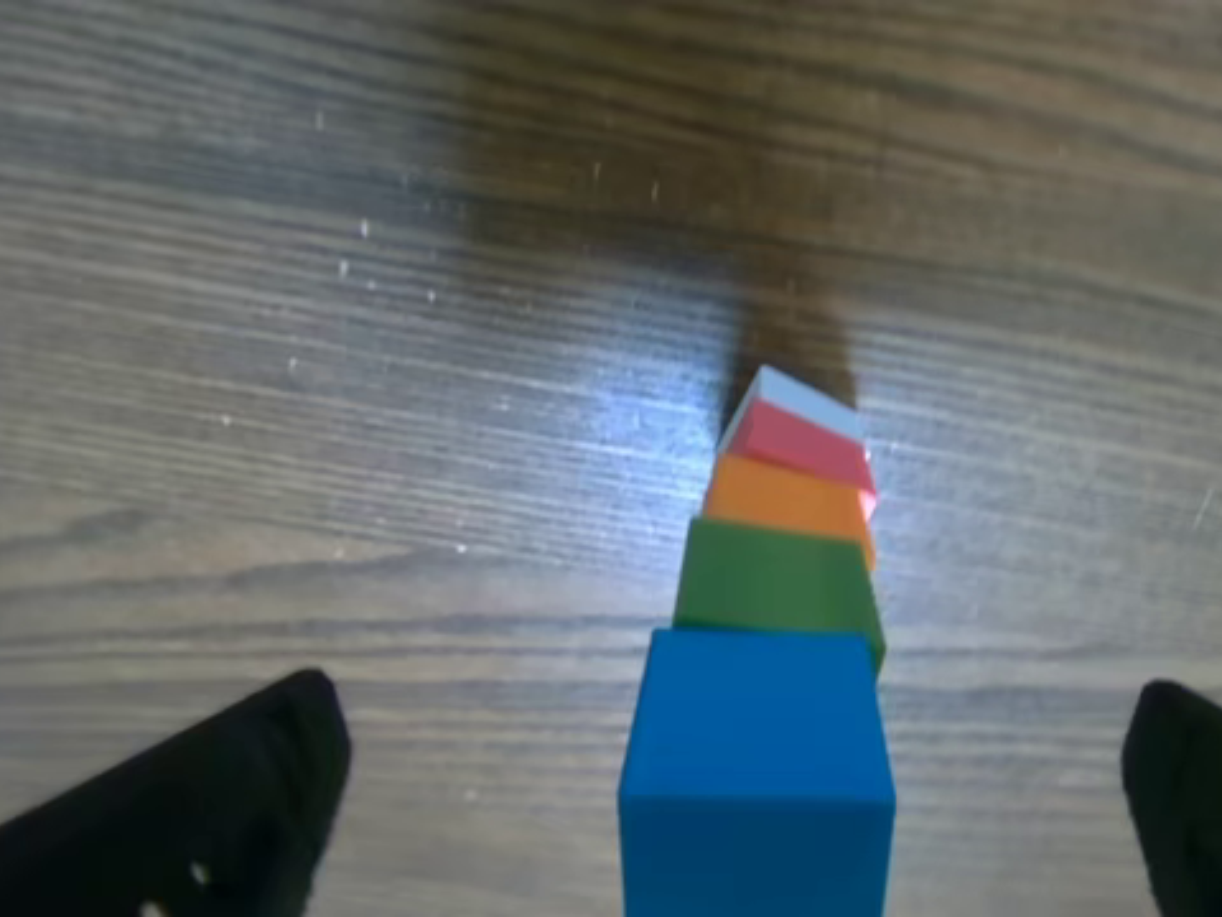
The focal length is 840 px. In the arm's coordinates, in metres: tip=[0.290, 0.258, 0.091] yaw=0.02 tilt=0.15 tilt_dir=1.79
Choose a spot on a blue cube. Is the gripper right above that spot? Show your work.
Blue cube: pixel (754, 762)
Spot straight below the gripper: (731, 723)
Error right in the image ~ 0.003 m
Error up in the image ~ 0.005 m (measured parallel to the ground, though from here the point appears below the landing spot)
Image right, in the arm's axes = (cos(yaw), sin(yaw)) = (cos(0.02), sin(0.02)) = (1.000, 0.020)
Image up, in the arm's axes = (-sin(yaw), cos(yaw)) = (-0.020, 1.000)
Move = error right * image right + error up * image up = 0.003 * (1.000, 0.020) + 0.005 * (-0.020, 1.000) = (0.003, 0.005) m
Target = tip + move = (0.290, 0.258) + (0.003, 0.005) = (0.293, 0.263) m
Distance to move = sqrt(0.003**2 + 0.005**2) = 0.006 m
Lined up (within 0.02 m)? 0.006 < 0.02, so yes
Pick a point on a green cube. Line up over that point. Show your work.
Green cube: pixel (780, 574)
Spot straight below the gripper: (731, 723)
Error right in the image ~ 0.005 m
Error up in the image ~ 0.010 m
Image right, in the arm's axes = (cos(yaw), sin(yaw)) = (cos(0.02), sin(0.02)) = (1.000, 0.020)
Image up, in the arm's axes = (-sin(yaw), cos(yaw)) = (-0.020, 1.000)
Move = error right * image right + error up * image up = 0.005 * (1.000, 0.020) + 0.010 * (-0.020, 1.000) = (0.005, 0.010) m
Target = tip + move = (0.290, 0.258) + (0.005, 0.010) = (0.295, 0.268) m
Distance to move = sqrt(0.005**2 + 0.010**2) = 0.011 m
Already lined up (within 0.02 m)? 0.011 < 0.02, so yes
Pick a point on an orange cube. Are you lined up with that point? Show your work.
Orange cube: pixel (787, 497)
Spot straight below the gripper: (731, 723)
Error right in the image ~ 0.007 m
Error up in the image ~ 0.013 m
Image right, in the arm's axes = (cos(yaw), sin(yaw)) = (cos(0.02), sin(0.02)) = (1.000, 0.020)
Image up, in the arm's axes = (-sin(yaw), cos(yaw)) = (-0.020, 1.000)
Move = error right * image right + error up * image up = 0.007 * (1.000, 0.020) + 0.013 * (-0.020, 1.000) = (0.007, 0.013) m
Target = tip + move = (0.290, 0.258) + (0.007, 0.013) = (0.297, 0.271) m
Distance to move = sqrt(0.007**2 + 0.013**2) = 0.015 m
Lined up (within 0.02 m)? 0.015 < 0.02, so yes
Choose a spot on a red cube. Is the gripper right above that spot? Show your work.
Red cube: pixel (805, 439)
Spot straight below the gripper: (731, 723)
Error right in the image ~ 0.011 m
Error up in the image ~ 0.014 m
Image right, in the arm's axes = (cos(yaw), sin(yaw)) = (cos(0.02), sin(0.02)) = (1.000, 0.020)
Image up, in the arm's axes = (-sin(yaw), cos(yaw)) = (-0.020, 1.000)
Move = error right * image right + error up * image up = 0.011 * (1.000, 0.020) + 0.014 * (-0.020, 1.000) = (0.011, 0.014) m
Target = tip + move = (0.290, 0.258) + (0.011, 0.014) = (0.301, 0.272) m
Distance to move = sqrt(0.011**2 + 0.014**2) = 0.018 m
Lined up (within 0.02 m)? 0.018 < 0.02, so yes
